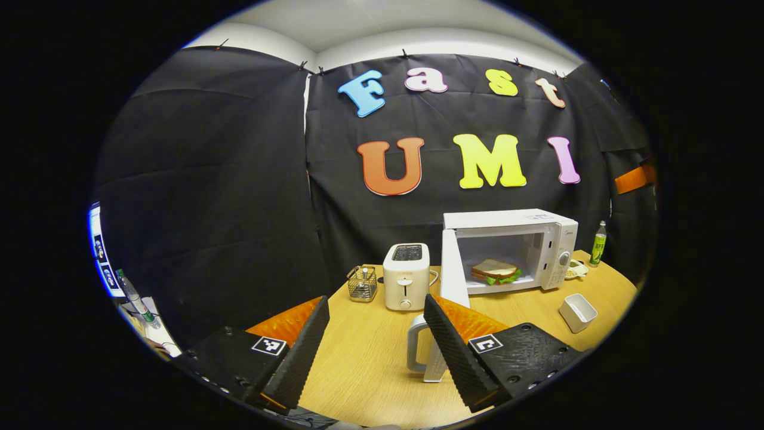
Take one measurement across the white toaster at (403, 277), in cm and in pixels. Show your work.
Actual size ≈ 11.2 cm
Edges: (382, 277), (430, 277)
Size in pixels = 430 − 382 = 48 px
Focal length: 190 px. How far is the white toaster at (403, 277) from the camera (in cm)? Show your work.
Depth = focal length × actual size / size in pixels = 190 × 11.2 / 48 = 44.3 cm
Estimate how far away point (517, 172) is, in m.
0.693
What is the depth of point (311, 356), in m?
0.081
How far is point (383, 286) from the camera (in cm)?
58.0
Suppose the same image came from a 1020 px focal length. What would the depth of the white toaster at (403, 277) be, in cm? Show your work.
Depth = focal length × actual size / size in pixels = 1020 × 11.2 / 48 = 238.0 cm
